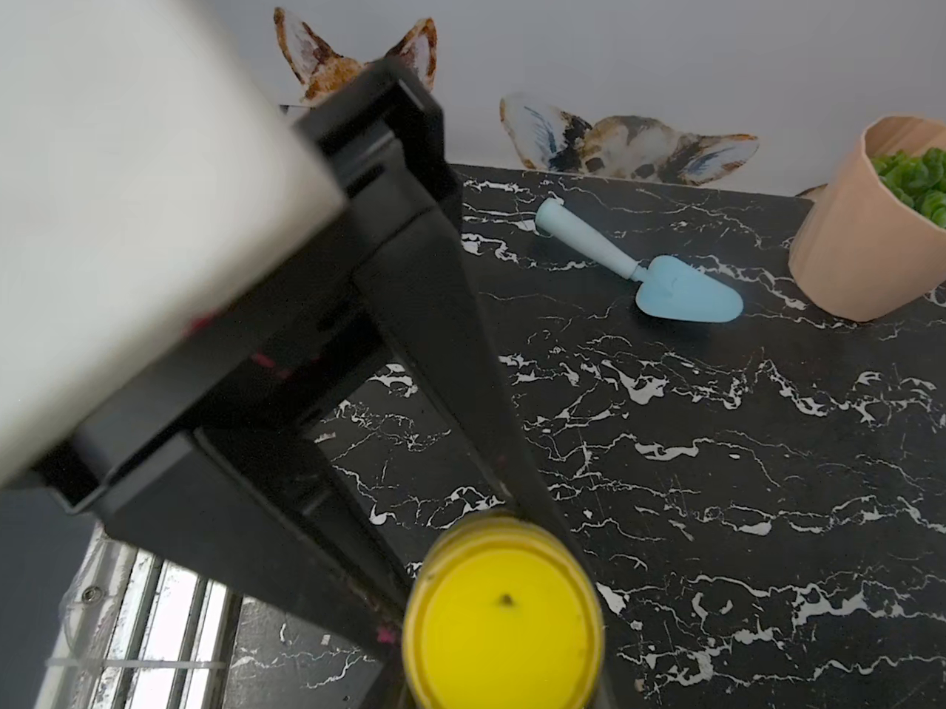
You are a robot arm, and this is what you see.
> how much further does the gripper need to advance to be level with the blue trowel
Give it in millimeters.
381 millimeters
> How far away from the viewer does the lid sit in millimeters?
80 millimeters
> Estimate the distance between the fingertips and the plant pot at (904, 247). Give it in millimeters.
444 millimeters
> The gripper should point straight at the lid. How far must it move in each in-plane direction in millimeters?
left by 0 millimeters, then up by 19 millimeters
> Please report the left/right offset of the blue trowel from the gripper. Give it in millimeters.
right by 137 millimeters
